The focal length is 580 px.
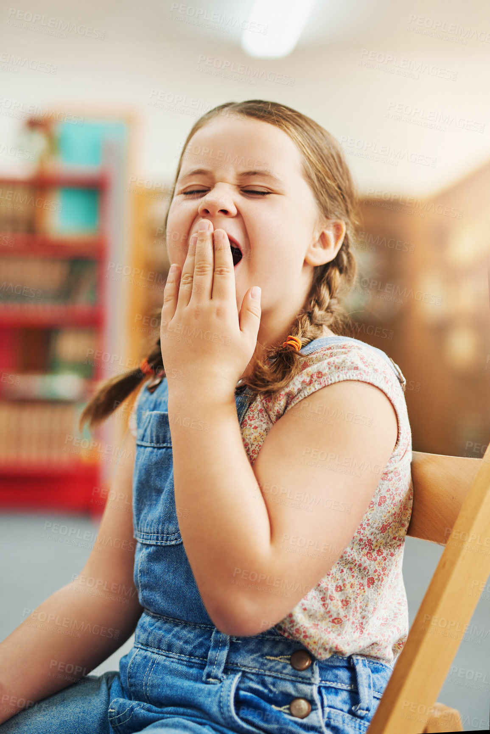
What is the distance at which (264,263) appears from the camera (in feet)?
2.23

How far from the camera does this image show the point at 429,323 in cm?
436

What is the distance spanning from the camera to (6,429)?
3344 millimetres

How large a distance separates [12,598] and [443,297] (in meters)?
3.42

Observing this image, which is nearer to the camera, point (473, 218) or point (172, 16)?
point (172, 16)

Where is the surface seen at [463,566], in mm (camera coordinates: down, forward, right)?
(169, 491, 185)

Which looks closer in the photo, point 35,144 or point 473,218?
point 35,144

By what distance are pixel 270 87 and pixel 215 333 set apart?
3.58m

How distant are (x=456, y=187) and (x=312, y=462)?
415 centimetres

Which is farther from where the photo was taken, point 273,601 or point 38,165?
point 38,165

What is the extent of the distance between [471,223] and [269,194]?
381 centimetres

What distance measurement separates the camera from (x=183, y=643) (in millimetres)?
619

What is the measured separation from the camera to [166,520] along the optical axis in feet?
2.23

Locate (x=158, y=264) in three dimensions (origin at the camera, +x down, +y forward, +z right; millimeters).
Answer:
(-634, 3588, -535)

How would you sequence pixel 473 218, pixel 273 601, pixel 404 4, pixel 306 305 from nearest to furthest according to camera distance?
pixel 273 601 → pixel 306 305 → pixel 404 4 → pixel 473 218

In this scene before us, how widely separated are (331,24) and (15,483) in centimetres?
311

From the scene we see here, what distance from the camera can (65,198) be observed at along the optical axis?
3.46m

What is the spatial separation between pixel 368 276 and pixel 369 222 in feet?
1.38

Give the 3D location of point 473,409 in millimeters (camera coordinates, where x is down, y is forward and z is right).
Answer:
(303, 4102, 1615)

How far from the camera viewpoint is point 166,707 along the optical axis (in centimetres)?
59

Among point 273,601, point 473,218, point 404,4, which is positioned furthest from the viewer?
point 473,218

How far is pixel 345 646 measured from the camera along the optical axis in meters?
0.58

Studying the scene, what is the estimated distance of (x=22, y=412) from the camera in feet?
11.1
